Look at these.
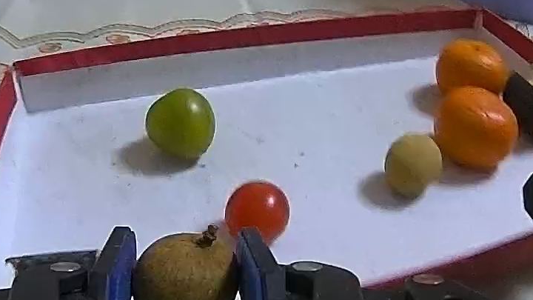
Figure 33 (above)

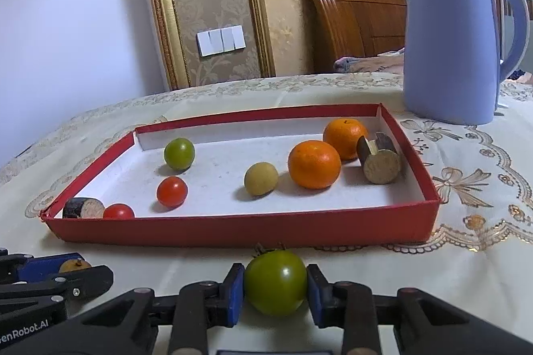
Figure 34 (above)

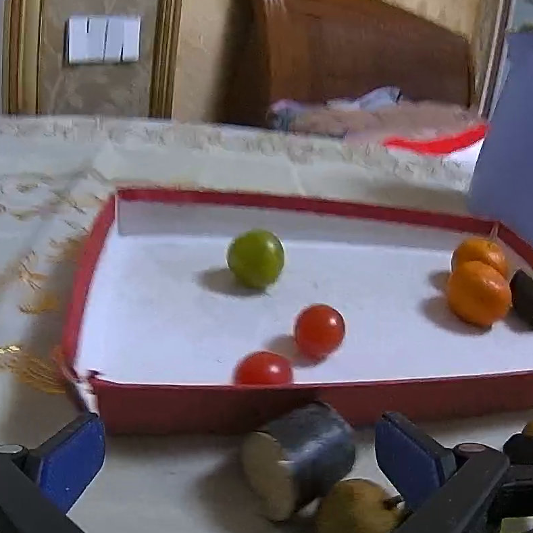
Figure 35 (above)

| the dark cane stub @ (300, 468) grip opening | 43 millimeters |
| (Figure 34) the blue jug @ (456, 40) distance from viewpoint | 289 millimeters |
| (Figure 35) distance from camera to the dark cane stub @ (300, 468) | 160 millimeters |
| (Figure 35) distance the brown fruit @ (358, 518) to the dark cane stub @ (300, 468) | 26 millimeters |
